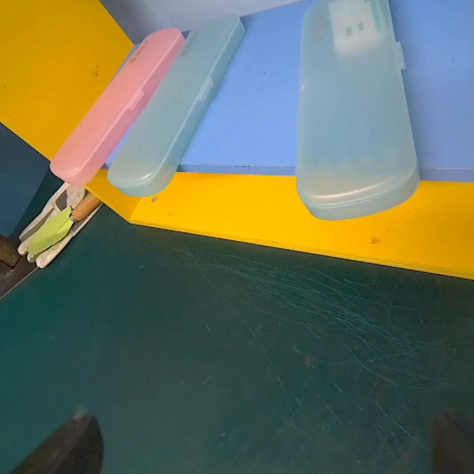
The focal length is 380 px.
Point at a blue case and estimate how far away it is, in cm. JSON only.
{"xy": [159, 138], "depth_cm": 36.1}
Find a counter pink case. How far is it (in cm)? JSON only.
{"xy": [105, 124], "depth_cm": 42.8}
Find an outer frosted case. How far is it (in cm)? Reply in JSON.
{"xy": [356, 148], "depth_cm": 24.7}
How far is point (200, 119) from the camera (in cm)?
36.9
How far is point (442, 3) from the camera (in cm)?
29.8
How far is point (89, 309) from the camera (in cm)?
53.4
